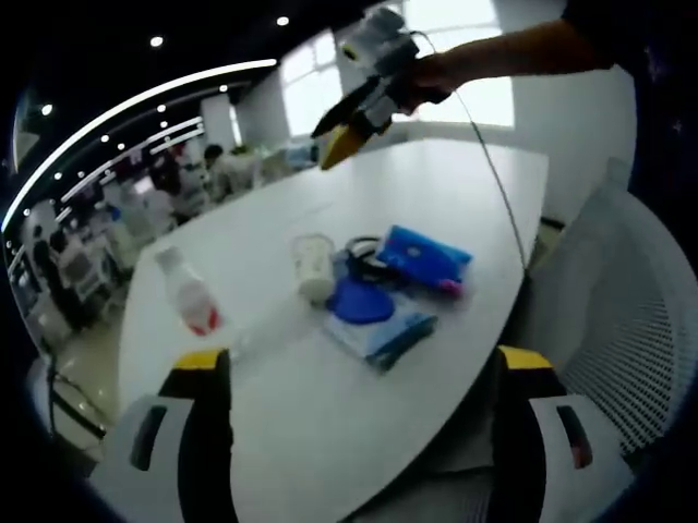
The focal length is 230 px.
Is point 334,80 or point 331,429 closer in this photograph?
point 331,429

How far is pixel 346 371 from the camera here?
0.814 ft

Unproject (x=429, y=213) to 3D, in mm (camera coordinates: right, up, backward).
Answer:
(182, 114, -573)

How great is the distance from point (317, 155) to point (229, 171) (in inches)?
40.44

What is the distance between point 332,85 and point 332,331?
3.801m

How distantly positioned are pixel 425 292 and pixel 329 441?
246mm

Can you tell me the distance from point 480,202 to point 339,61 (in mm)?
3268

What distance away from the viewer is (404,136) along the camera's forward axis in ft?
8.616

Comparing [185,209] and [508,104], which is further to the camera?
[185,209]

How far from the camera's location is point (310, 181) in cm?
101.9

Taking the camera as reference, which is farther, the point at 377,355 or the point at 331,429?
the point at 377,355

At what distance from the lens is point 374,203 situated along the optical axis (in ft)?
2.211

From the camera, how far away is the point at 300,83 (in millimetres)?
3215

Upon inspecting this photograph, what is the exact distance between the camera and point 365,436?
17.8 centimetres

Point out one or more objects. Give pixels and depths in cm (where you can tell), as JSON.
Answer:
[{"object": "round dark-blue lid-like disc", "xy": [363, 300], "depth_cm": 32.7}, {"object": "white mesh chair", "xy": [611, 327]}, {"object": "flat light-blue packet", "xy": [382, 326], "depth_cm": 29.0}]

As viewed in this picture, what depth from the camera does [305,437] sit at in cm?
17.9

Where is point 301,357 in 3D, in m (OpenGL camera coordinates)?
(-0.073, -0.129, -0.269)

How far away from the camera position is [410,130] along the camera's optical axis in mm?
2514
